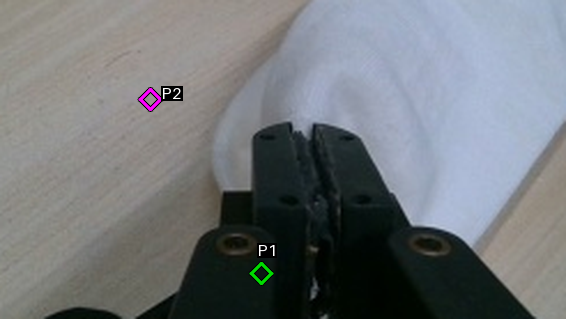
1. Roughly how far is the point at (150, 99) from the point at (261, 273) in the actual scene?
around 9.3 cm
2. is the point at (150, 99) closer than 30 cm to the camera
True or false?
true
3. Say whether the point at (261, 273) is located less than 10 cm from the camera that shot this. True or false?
true
